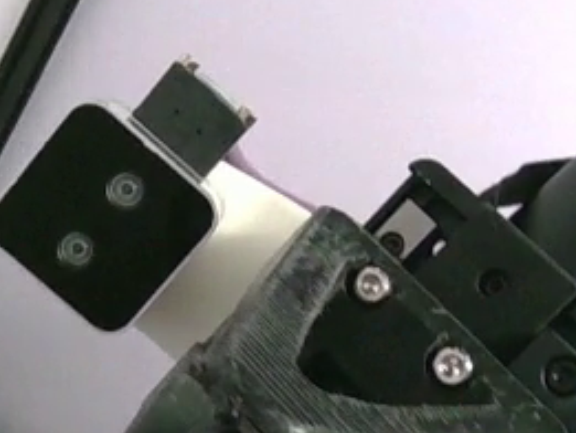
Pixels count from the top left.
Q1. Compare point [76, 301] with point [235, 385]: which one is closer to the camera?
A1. Point [235, 385]

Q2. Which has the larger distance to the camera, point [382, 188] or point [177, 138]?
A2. Point [382, 188]

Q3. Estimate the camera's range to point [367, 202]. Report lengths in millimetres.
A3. 735 mm

